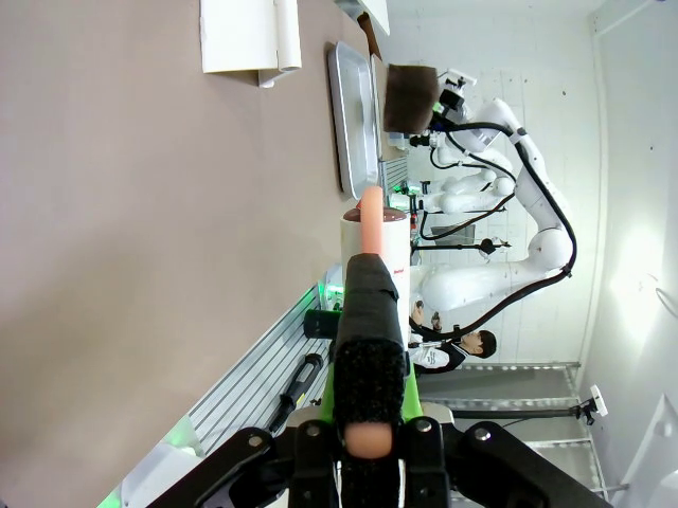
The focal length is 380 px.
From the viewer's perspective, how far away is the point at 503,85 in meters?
3.28

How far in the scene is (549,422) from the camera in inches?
120.95

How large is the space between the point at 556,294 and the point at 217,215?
4.11 meters

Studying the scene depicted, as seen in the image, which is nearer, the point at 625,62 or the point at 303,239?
the point at 303,239

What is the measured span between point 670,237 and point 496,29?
2.54 metres

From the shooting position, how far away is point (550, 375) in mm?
3869

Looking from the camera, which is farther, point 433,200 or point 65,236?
point 433,200

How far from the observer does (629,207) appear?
258.8 centimetres

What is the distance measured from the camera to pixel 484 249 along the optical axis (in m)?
2.59

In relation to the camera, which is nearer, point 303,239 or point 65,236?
point 65,236

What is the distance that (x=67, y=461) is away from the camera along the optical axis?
0.677 ft

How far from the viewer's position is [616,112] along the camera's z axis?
268.6cm

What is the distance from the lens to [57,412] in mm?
208

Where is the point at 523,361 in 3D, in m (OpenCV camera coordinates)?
(2.143, 1.184, 4.022)

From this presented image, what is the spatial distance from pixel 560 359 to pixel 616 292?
1.28 meters

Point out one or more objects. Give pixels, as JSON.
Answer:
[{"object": "white bottle", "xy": [390, 242]}]

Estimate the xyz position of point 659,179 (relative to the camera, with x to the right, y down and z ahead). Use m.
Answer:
(2.302, -0.579, 2.036)

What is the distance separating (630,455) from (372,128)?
3016 millimetres
